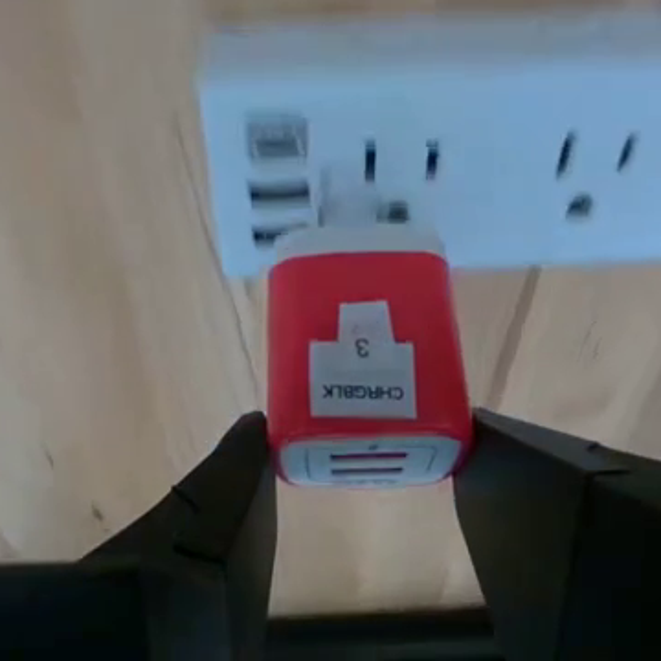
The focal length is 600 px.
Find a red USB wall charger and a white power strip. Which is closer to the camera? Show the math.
Red USB wall charger: pixel (364, 368), depth ≈ 8.8 cm
White power strip: pixel (529, 156), depth ≈ 12.3 cm
Depths: 8.8 < 12.3
Closer: red USB wall charger
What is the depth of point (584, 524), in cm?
6.4
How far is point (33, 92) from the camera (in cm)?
14.7
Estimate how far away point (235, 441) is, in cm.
8.9
